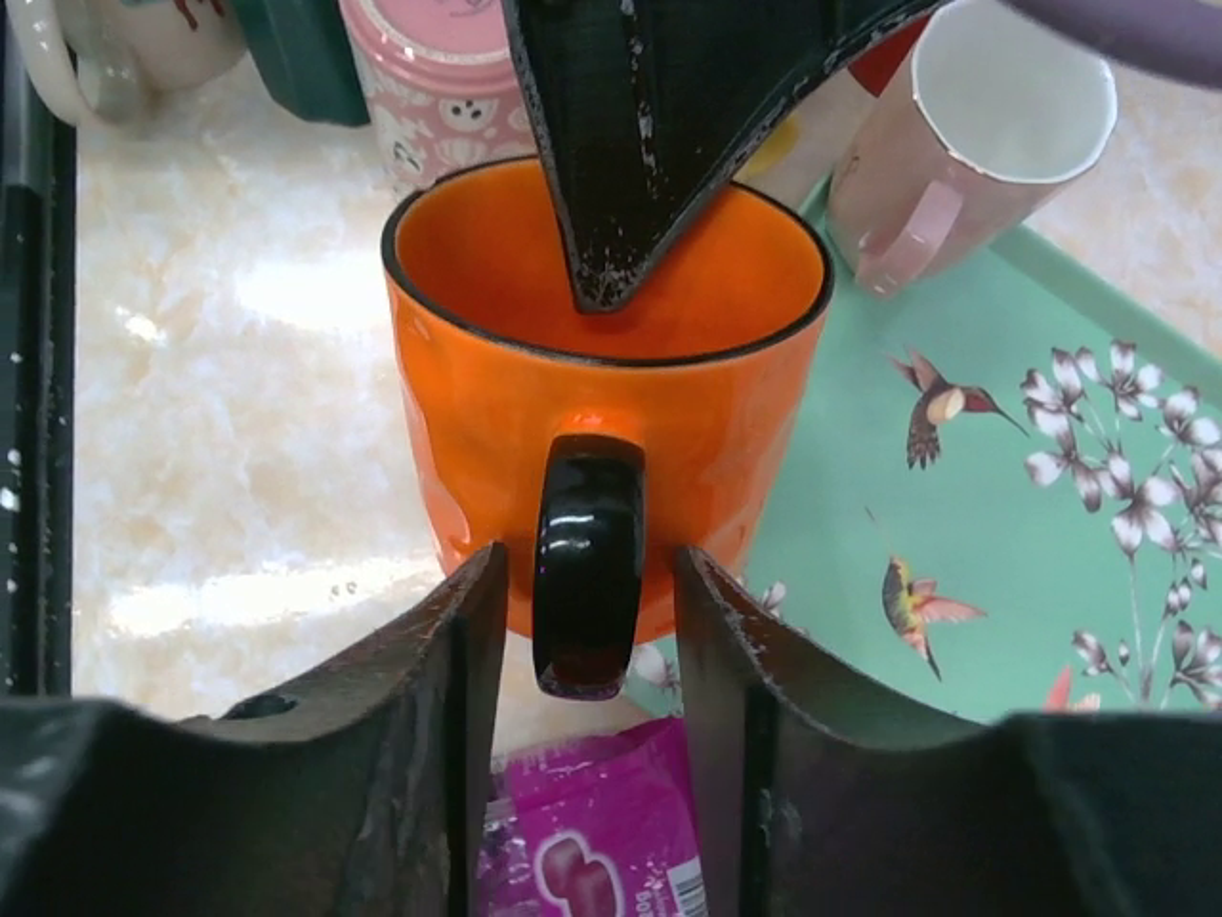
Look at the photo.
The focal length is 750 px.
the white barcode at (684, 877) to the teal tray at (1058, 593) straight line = 0.23 m
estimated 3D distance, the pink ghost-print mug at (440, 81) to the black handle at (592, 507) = 0.20 m
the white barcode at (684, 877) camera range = 0.26 m
